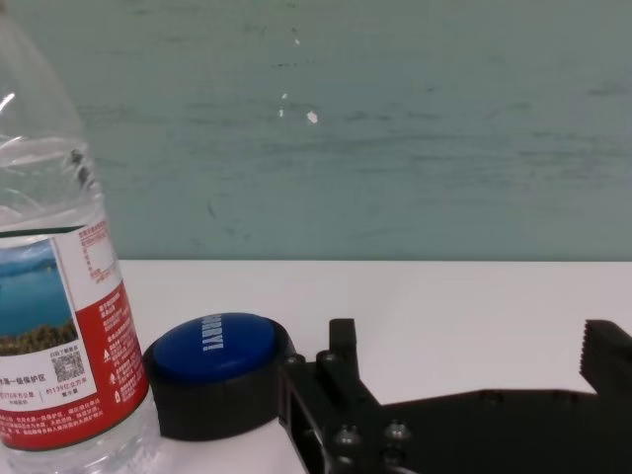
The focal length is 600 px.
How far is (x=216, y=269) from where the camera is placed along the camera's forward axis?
0.53m

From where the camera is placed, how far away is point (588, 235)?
456 mm

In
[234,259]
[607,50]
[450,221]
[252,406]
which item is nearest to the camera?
[252,406]

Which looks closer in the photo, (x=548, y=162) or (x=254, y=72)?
(x=548, y=162)

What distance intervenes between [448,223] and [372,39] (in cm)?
15.5

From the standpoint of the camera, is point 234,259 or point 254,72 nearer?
point 254,72

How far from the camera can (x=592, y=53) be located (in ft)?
1.36

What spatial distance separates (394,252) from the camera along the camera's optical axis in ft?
1.65

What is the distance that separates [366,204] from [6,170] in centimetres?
32.0

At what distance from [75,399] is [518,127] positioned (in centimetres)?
35.0

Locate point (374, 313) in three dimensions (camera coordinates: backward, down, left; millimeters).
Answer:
(-412, 47, -34)

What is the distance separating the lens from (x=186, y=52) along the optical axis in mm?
494

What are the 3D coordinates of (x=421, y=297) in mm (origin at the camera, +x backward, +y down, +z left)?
(-429, 38, -69)

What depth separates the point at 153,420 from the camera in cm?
27.6

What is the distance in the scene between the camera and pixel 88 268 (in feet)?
0.76

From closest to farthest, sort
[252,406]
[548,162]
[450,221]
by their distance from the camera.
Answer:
[252,406] < [548,162] < [450,221]

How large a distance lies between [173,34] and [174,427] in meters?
0.33

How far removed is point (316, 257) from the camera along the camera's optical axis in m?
0.53

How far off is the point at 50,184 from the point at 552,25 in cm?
34.7

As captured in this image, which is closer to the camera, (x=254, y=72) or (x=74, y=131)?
(x=74, y=131)

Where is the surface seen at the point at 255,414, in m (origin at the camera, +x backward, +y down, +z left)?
(-0.296, 0.083, 0.034)

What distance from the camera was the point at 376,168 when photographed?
48.2 cm

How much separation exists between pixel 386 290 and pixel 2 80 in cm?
29.8
